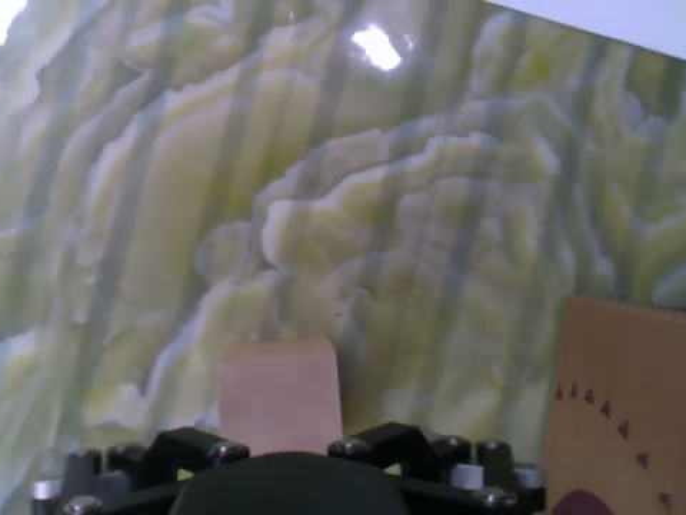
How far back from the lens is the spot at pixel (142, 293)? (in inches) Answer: Around 11.6 in.
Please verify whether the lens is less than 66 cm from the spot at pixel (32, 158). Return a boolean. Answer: True
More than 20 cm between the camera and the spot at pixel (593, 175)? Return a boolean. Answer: True
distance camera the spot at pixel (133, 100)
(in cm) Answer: Approximately 29.3 cm.
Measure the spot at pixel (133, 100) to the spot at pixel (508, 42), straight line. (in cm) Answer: Just about 17.8 cm.
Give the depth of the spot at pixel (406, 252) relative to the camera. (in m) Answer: Estimated at 0.306 m.
